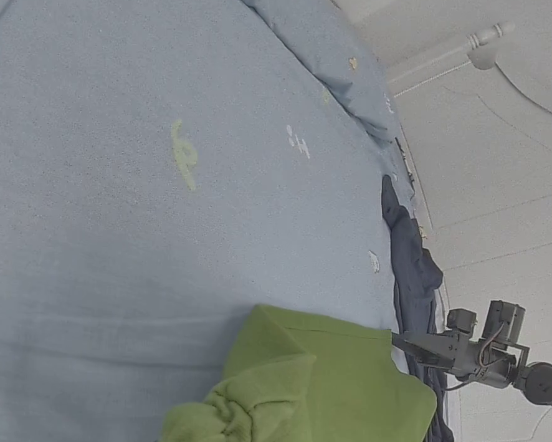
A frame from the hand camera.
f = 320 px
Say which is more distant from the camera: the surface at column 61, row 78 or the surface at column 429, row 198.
surface at column 429, row 198

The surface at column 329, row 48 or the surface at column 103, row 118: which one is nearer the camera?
surface at column 103, row 118

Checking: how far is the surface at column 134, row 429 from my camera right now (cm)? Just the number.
12.0

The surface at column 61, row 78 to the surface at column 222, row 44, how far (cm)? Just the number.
21.0

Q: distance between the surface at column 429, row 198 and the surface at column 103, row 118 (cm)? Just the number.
106.2

